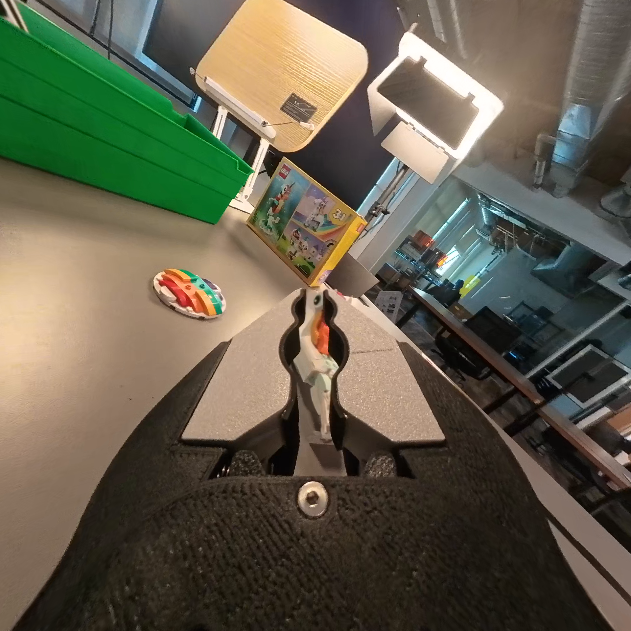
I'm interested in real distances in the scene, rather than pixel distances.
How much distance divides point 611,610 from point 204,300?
491 mm

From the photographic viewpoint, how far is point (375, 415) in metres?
0.070

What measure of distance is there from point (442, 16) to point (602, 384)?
11.038ft

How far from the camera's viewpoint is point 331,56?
49.9 cm

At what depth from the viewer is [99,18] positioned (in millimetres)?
1804

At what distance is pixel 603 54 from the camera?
189.8 centimetres

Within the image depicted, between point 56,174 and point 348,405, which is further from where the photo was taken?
point 56,174

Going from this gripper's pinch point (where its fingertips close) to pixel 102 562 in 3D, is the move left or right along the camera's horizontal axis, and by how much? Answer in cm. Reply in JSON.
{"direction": "left", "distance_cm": 3.5}

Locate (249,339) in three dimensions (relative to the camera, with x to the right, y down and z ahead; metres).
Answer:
(-0.024, 0.009, 0.097)

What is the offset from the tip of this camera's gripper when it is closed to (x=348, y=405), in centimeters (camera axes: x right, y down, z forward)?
(0.9, 3.8, -8.0)

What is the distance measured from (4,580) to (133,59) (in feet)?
10.117

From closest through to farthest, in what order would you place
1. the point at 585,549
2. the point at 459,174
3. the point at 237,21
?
1. the point at 585,549
2. the point at 237,21
3. the point at 459,174

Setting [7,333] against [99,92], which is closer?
[7,333]

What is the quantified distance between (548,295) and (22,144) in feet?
21.650

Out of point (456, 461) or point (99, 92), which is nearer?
point (456, 461)

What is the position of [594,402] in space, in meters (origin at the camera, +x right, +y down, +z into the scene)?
(1.530, 0.475, 1.451)

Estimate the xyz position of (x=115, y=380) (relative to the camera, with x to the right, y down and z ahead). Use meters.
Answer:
(-0.110, 0.036, 0.146)

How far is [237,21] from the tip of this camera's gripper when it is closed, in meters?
0.758

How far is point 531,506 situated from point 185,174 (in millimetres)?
409

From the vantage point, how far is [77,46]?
0.335 metres

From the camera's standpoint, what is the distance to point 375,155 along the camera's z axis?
203.3cm

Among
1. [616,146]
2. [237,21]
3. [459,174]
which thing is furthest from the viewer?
[459,174]

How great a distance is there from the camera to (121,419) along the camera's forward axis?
0.133 meters

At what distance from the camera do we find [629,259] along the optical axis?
3466 millimetres

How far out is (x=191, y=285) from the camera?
24.0cm

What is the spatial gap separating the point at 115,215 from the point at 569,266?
653.5 centimetres

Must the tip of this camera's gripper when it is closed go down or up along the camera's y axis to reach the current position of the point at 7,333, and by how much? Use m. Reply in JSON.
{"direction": "down", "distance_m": 0.022}
